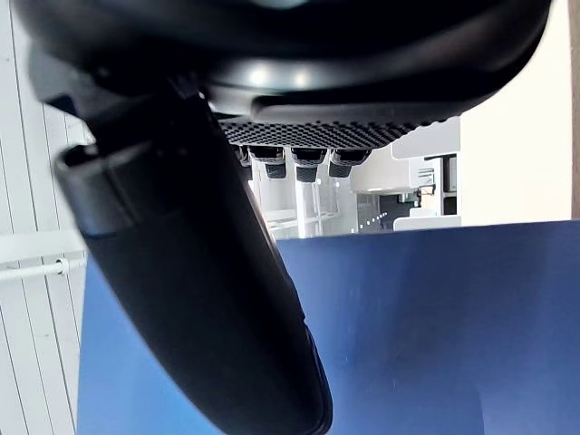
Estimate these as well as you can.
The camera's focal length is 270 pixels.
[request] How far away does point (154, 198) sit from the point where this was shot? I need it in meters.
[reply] 0.052 meters
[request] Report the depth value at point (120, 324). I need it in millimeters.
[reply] 218 millimeters
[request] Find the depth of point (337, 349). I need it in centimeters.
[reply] 16.4 centimeters
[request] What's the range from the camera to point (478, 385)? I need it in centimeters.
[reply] 14.0 centimeters
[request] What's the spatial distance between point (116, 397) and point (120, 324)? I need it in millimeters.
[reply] 56 millimeters
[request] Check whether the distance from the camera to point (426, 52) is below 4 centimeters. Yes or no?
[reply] no
